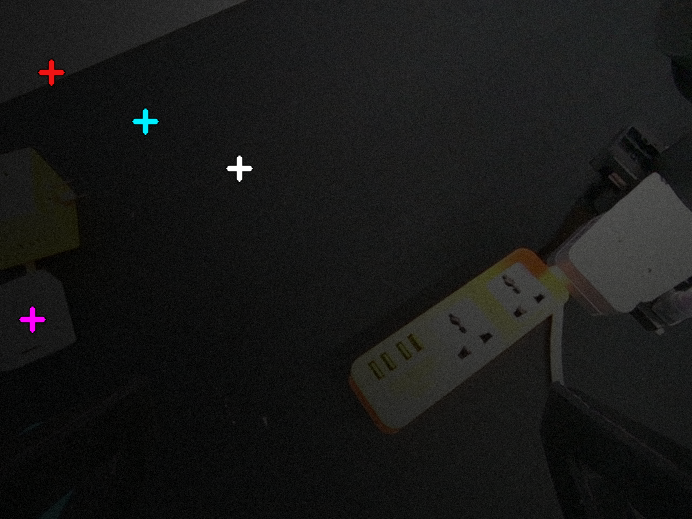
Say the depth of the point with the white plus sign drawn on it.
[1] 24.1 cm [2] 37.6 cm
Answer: 2
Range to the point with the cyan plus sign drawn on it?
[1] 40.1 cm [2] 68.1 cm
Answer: 1
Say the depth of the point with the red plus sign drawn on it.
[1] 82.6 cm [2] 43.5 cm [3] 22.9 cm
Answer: 2
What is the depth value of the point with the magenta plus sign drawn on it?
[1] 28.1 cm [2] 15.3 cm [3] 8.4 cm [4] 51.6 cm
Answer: 1
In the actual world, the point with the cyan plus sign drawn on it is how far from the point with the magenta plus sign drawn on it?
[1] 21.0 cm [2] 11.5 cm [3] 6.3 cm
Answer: 1
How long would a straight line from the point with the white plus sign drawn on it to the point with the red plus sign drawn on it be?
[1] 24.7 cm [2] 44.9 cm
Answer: 1
